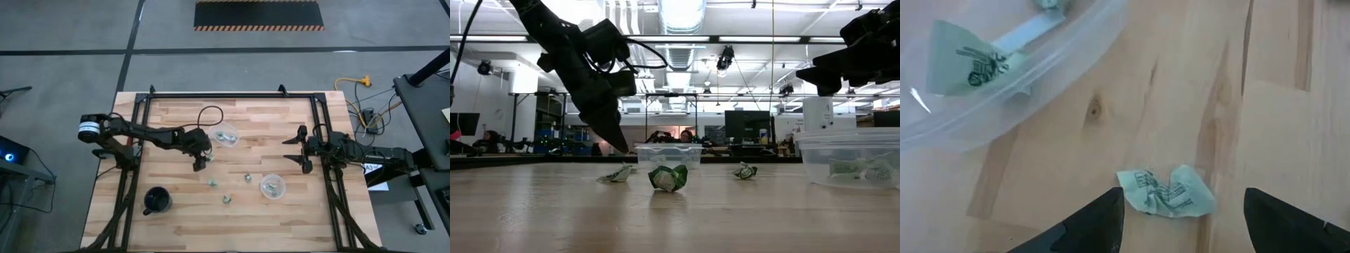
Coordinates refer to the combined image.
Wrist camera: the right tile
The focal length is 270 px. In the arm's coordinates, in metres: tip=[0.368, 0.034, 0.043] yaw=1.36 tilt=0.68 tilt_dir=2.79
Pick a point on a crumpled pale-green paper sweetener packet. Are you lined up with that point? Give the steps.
Crumpled pale-green paper sweetener packet: pixel (1164, 192)
Where the gripper would land if it went straight down: (1172, 210)
Offset right in the image ≈ -0.004 m
Offset up in the image ≈ 0.009 m
Image right, in the arm's axes = (cos(yaw), sin(yaw)) = (cos(1.36), sin(1.36)) = (0.209, 0.978)
Image up, in the arm's axes = (-sin(yaw), cos(yaw)) = (-0.978, 0.209)
Move = offset right × image right + offset up × image up = -0.004 × (0.209, 0.978) + 0.009 × (-0.978, 0.209) = (-0.010, -0.002) m
Goal = tip + move = (0.368, 0.034) + (-0.010, -0.002) = (0.358, 0.032) m
Length of the move = √((-0.010)² + (-0.002)²) = 0.010 m
Lined up (within 0.02 m)? 0.010 < 0.02, so yes
